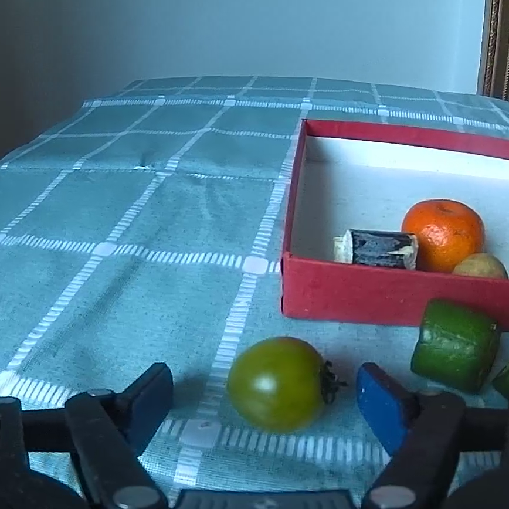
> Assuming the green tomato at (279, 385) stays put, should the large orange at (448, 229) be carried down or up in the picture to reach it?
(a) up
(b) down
b
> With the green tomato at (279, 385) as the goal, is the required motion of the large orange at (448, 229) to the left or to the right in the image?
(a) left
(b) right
a
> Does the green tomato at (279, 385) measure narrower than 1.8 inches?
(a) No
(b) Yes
b
